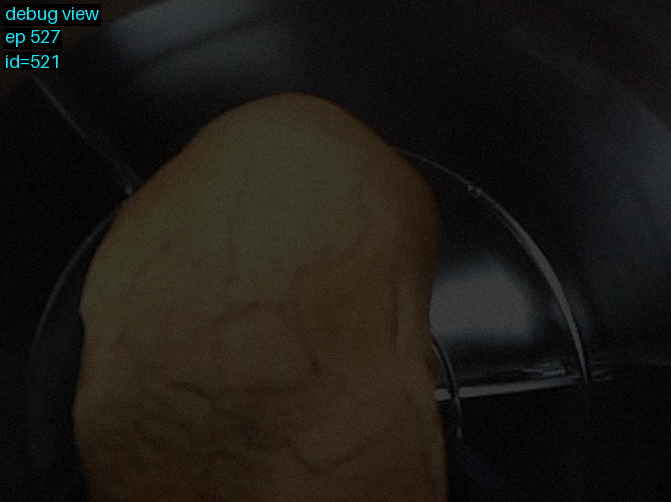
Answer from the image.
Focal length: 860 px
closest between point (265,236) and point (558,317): point (265,236)
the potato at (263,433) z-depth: 9 cm
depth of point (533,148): 15 cm
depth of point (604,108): 13 cm
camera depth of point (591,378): 17 cm
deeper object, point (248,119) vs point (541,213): point (541,213)
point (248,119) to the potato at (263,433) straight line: 4 cm
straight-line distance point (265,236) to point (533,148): 7 cm
